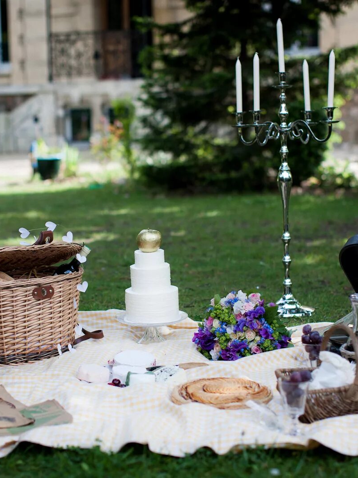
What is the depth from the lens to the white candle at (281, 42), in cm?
440.2
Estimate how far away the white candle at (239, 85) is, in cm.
446.1
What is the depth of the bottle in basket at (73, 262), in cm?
422.3
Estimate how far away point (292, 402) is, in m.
2.822
